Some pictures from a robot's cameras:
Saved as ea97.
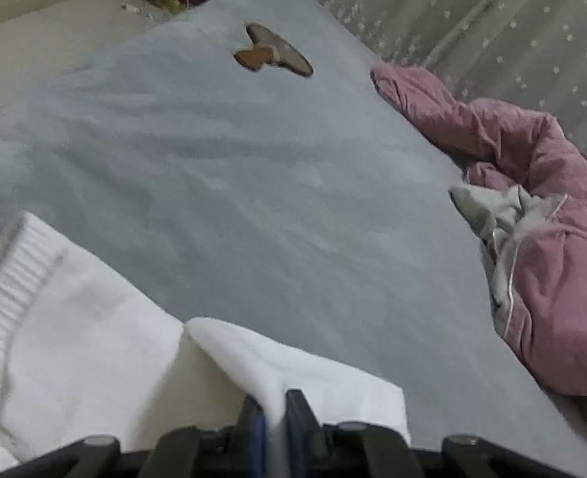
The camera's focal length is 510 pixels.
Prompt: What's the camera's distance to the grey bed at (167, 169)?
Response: 32.1 cm

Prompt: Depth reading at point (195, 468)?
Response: 8.2 cm

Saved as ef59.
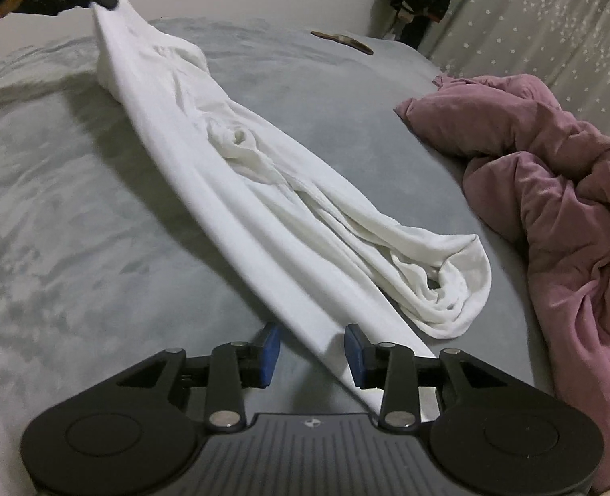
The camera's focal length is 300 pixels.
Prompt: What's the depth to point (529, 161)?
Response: 28.2 cm

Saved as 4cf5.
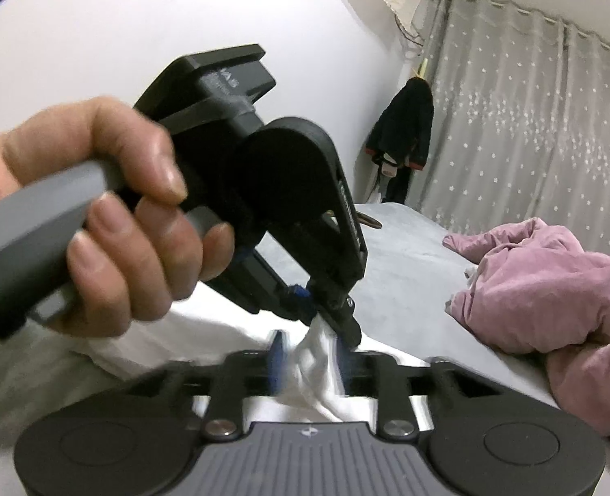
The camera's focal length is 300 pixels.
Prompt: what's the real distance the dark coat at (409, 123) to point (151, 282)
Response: 228.5 cm

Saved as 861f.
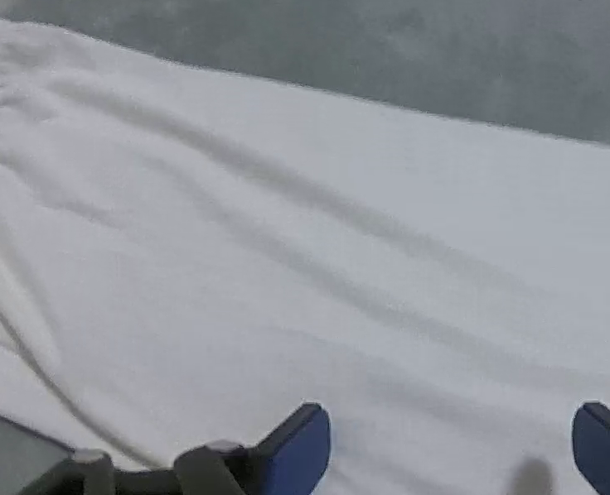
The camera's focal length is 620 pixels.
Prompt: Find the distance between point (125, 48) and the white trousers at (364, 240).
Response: 12.7 cm

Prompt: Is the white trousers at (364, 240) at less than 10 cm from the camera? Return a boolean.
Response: false

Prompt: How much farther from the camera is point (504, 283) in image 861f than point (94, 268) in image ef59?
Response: 5.2 cm

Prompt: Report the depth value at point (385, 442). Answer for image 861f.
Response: 16.4 cm

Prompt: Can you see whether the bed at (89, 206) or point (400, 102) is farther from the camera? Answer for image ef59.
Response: point (400, 102)

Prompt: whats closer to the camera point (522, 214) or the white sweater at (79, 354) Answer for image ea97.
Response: the white sweater at (79, 354)

